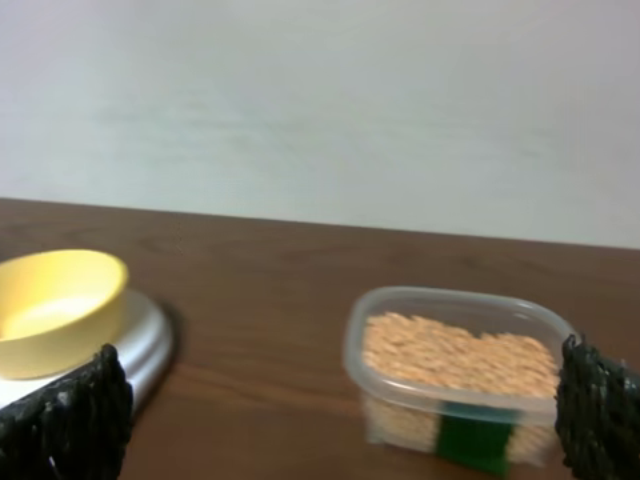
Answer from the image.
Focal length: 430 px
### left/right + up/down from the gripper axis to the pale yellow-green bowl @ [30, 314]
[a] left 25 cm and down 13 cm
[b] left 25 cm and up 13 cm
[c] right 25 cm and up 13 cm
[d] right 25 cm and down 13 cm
[a]

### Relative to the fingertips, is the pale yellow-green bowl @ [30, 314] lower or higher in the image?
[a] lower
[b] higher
[b]

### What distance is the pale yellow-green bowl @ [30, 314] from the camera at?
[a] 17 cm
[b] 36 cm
[b]

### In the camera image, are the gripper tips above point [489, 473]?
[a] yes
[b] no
[a]

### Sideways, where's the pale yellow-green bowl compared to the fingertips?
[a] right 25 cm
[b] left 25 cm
[b]

